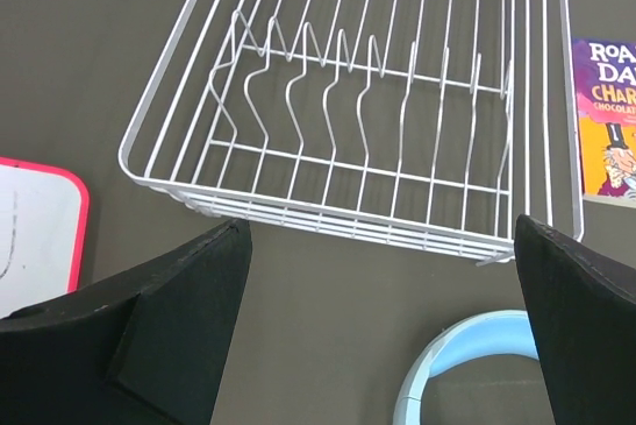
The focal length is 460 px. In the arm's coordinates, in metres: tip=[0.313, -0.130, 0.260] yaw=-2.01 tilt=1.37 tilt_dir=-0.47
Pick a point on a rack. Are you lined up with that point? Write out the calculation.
Rack: at (361, 167)
Spot straight below the gripper: (343, 338)
Gap right in the picture: about 0.009 m
Gap up in the picture: about 0.149 m
Picture right, in the arm's axes = (cos(yaw), sin(yaw)) = (cos(-2.01), sin(-2.01)) = (-0.425, -0.905)
Picture up, in the arm's axes = (-sin(yaw), cos(yaw)) = (0.905, -0.425)
Move = gap right * picture right + gap up * picture up = 0.009 * (-0.425, -0.905) + 0.149 * (0.905, -0.425) = (0.131, -0.071) m
Target = tip + move = (0.313, -0.130) + (0.131, -0.071) = (0.444, -0.201) m
Length of the move = sqrt(0.131^2 + (-0.071)^2) = 0.149 m
Lined up (within 0.02 m)? 0.149 >= 0.02, so no
